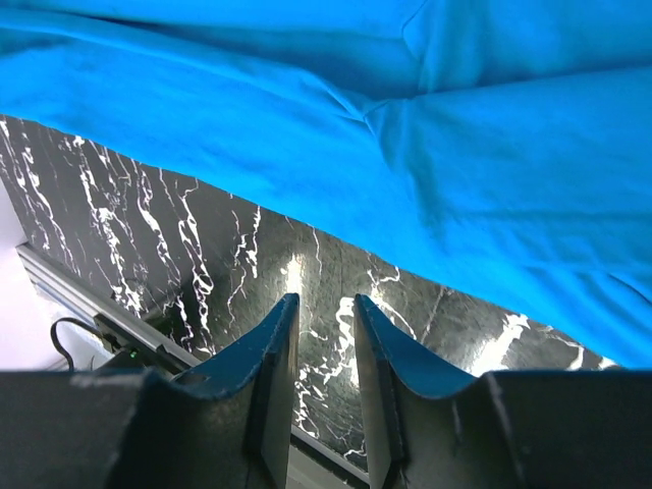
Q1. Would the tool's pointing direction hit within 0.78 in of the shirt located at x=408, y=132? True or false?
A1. false

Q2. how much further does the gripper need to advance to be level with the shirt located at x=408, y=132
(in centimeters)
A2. 6.7

